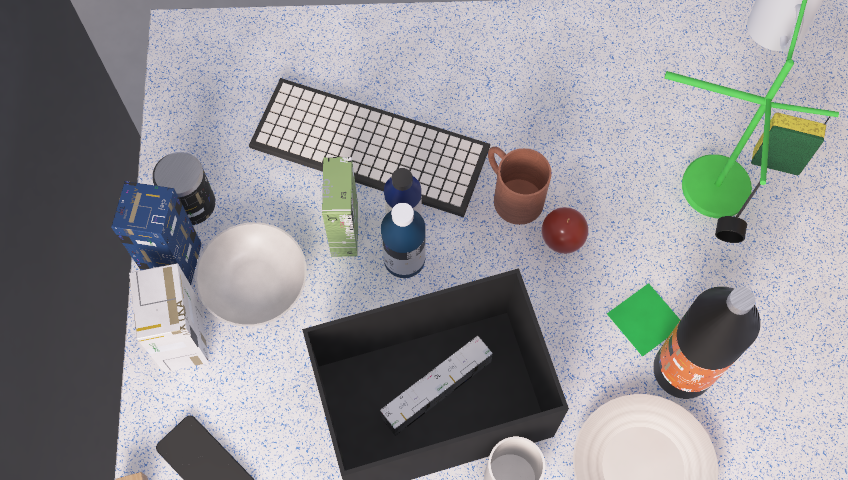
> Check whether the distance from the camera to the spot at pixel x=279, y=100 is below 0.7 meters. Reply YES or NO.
NO.
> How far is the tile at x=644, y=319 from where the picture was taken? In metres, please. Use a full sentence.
The depth of the tile at x=644, y=319 is 1.58 meters.
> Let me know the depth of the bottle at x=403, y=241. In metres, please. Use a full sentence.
The distance between the lens and the bottle at x=403, y=241 is 1.49 meters.
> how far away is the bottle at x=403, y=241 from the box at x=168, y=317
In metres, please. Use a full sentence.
The Euclidean distance from the box at x=168, y=317 to the bottle at x=403, y=241 measures 0.33 meters.
